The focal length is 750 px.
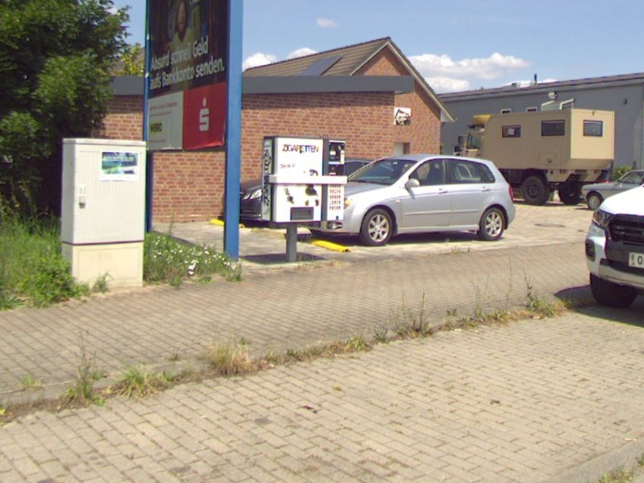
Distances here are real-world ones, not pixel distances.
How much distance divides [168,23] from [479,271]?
6.06 metres

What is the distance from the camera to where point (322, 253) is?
415 inches

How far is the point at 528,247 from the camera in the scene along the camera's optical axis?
12.3m

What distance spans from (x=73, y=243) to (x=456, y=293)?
3956 millimetres

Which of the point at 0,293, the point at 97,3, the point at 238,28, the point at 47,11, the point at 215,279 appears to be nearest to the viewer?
the point at 0,293

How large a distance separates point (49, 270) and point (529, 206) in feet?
69.6

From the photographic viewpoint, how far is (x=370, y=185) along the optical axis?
1209 centimetres

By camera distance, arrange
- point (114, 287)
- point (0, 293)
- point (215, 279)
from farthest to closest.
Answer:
point (215, 279), point (114, 287), point (0, 293)

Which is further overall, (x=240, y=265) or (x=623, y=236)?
(x=240, y=265)

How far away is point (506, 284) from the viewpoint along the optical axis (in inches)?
345

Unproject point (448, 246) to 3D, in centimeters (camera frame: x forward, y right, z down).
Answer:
(1206, 202, 6)

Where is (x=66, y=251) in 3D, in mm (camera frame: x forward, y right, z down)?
(7273, -2495, 90)

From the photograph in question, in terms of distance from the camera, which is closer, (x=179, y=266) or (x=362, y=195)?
(x=179, y=266)

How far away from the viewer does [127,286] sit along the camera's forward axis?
7.46 meters

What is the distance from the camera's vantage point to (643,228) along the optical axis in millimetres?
7294

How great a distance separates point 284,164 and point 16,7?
545 centimetres

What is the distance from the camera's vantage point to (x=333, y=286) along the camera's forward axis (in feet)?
26.5

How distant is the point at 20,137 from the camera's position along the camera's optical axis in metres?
11.5

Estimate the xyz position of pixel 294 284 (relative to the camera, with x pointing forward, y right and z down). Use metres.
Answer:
(8.10, -0.30, 0.43)

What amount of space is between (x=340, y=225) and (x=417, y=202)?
1379 mm

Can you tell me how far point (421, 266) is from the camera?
972 centimetres

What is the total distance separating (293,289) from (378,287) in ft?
3.18
